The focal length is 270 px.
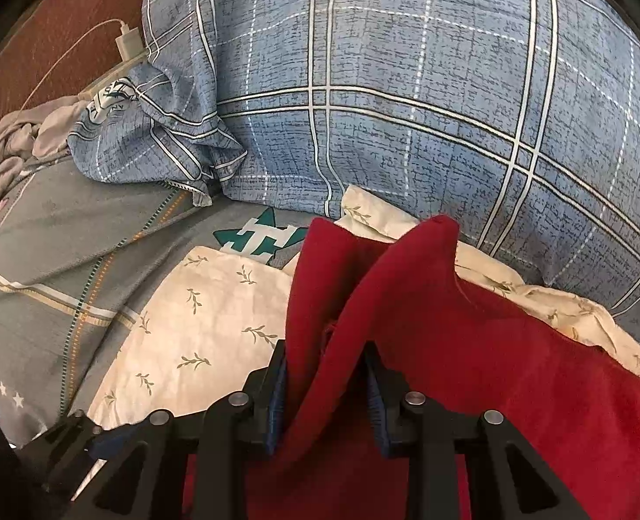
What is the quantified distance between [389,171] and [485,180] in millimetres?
67

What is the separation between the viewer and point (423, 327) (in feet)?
0.414

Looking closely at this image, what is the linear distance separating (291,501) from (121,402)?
0.157m

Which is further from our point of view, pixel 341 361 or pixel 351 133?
pixel 351 133

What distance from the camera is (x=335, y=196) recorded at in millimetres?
238

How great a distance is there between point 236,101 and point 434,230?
0.218m

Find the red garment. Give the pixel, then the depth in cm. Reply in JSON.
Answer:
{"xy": [514, 372], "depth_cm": 10.6}

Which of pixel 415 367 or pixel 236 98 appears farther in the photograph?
pixel 236 98

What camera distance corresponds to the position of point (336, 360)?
0.274ft

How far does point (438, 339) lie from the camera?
0.407 feet

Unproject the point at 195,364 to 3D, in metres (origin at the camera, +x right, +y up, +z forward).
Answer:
(-0.083, -0.068, 0.155)

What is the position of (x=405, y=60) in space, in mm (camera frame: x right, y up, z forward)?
(54, 130, 132)

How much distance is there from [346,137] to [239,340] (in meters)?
0.157

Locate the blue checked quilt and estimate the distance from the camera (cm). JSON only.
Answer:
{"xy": [406, 110], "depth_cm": 14.8}

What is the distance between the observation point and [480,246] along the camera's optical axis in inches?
7.08

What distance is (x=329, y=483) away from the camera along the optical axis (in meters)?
0.084

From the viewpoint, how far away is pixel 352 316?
3.37 inches

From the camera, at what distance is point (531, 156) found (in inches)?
4.60

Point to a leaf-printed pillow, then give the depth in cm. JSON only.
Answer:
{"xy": [196, 324], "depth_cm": 17.4}

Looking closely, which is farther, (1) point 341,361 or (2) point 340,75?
(2) point 340,75
